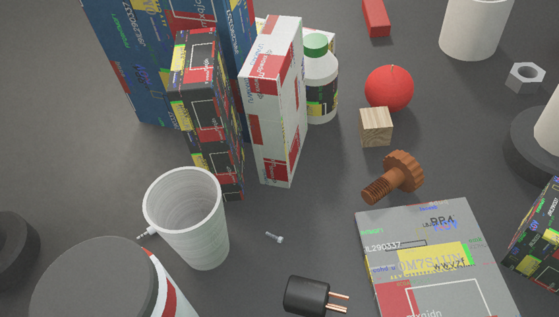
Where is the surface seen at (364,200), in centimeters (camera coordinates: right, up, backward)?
(9.1, -4.5, -44.9)

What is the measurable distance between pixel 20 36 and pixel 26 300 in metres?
0.514

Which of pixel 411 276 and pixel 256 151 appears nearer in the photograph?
pixel 411 276

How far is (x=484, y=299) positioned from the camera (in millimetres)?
373

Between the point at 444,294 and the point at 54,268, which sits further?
the point at 444,294

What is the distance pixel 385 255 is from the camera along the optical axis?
407mm

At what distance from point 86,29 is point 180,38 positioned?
434 millimetres

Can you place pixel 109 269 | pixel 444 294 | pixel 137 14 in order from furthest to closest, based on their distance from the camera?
pixel 137 14 → pixel 444 294 → pixel 109 269

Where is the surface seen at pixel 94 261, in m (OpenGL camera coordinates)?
(-0.127, -0.070, -0.286)

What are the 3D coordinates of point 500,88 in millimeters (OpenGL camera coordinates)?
(294, 93, -557)

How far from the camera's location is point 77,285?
27.6cm

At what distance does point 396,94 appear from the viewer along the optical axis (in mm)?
506

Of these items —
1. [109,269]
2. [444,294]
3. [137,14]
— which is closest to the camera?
[109,269]

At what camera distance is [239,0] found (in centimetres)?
41.3

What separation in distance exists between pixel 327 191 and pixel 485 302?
191 mm

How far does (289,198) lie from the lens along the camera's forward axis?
0.478 meters

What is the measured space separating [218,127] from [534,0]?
593mm

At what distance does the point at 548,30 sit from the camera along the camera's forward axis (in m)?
0.622

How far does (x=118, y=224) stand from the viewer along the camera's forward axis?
1.562ft

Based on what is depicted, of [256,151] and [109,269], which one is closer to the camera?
[109,269]

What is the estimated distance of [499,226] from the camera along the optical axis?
0.434 metres

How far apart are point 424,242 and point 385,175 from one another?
7.9 centimetres

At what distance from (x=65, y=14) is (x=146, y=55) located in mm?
417
